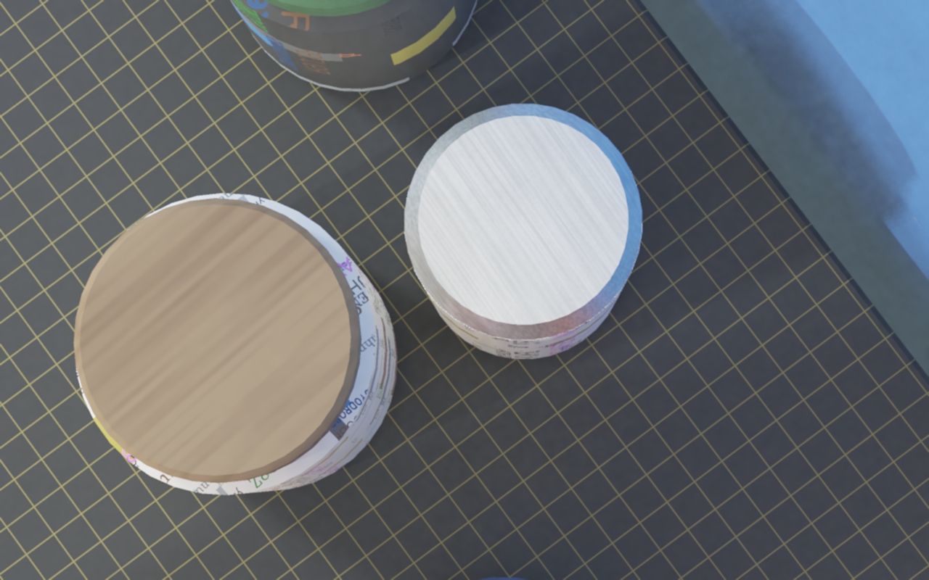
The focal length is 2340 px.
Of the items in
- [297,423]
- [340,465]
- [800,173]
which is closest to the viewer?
[297,423]

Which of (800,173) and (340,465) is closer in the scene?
(340,465)

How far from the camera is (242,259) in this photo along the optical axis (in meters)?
0.63

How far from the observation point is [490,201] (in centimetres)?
64.6

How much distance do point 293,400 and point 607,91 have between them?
0.636 feet

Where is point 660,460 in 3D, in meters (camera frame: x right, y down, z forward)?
(0.064, 0.056, 0.761)

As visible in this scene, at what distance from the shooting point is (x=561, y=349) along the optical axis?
74.5cm

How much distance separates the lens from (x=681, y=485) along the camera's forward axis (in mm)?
760

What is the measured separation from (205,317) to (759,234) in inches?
8.46

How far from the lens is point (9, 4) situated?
2.554 feet

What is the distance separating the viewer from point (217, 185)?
2.532 ft

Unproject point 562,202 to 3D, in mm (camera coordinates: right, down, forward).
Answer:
(27, -24, 646)

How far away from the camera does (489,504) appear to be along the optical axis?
0.76m

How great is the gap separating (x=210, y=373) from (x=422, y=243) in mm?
69

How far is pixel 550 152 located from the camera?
0.65m

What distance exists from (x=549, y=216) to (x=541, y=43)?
14.1 cm

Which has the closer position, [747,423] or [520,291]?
[520,291]
